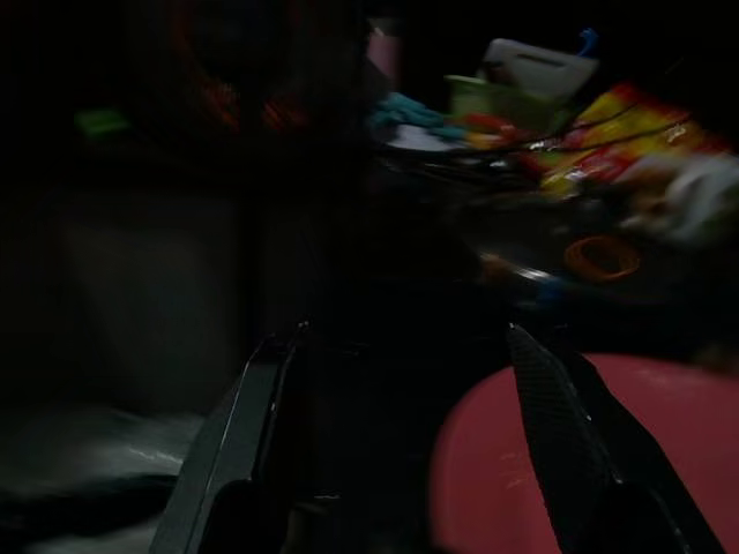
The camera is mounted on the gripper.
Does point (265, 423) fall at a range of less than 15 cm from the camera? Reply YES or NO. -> YES.
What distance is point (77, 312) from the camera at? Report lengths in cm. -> ~84.6 cm.
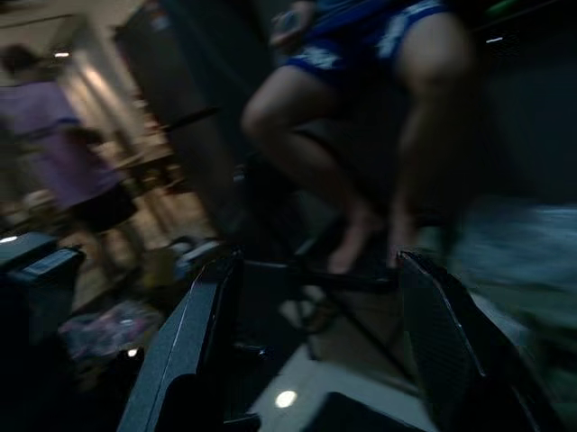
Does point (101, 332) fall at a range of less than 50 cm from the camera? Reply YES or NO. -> NO.
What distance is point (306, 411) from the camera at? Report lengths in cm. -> ~104.8 cm.
